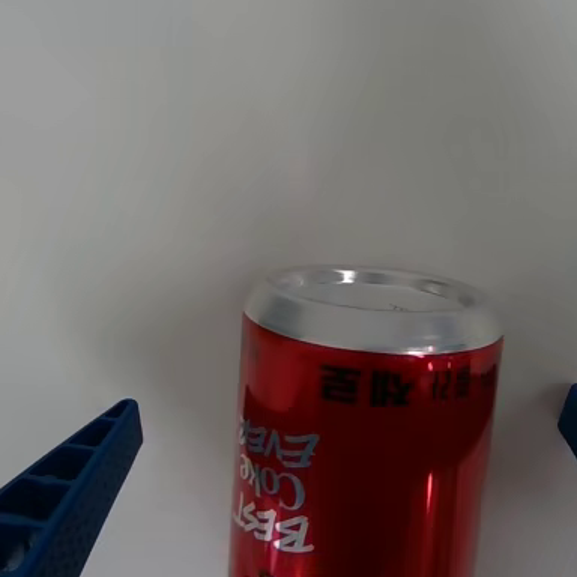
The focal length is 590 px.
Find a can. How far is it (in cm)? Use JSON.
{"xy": [362, 495], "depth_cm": 9.9}
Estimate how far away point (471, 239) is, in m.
0.140
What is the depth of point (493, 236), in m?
0.139
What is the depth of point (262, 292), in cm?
14.4
